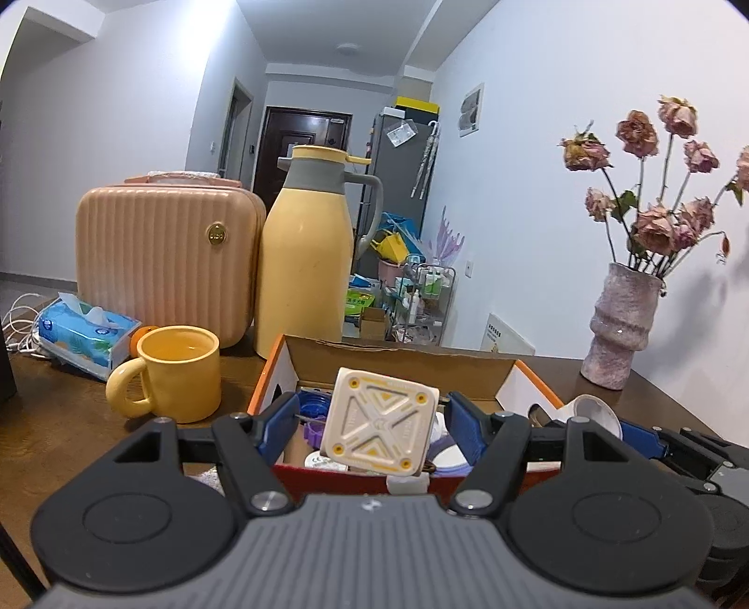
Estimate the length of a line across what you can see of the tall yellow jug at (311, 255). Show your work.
Real span ≈ 13.1 cm
Edge pixels: (260, 244), (351, 264)
Span in pixels = √((351 - 260)² + (264 - 244)²) = 93 px
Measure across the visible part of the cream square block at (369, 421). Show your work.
Real span ≈ 4.0 cm
Edge pixels: (328, 412), (430, 436)
Span in pixels = √((430 - 328)² + (436 - 412)²) = 105 px
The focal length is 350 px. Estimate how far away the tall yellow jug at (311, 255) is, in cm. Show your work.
Depth = focal length × real span / span in pixels = 350 × 13.1 / 93 = 49.3 cm
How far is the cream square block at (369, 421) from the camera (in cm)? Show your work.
Depth = focal length × real span / span in pixels = 350 × 4.0 / 105 = 13.3 cm
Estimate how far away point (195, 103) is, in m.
2.021
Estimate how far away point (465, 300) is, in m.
1.903
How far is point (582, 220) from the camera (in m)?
0.986
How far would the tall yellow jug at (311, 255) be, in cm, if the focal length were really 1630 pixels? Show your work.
Depth = focal length × real span / span in pixels = 1630 × 13.1 / 93 = 229.6 cm
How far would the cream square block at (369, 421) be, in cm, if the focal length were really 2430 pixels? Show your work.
Depth = focal length × real span / span in pixels = 2430 × 4.0 / 105 = 92.6 cm
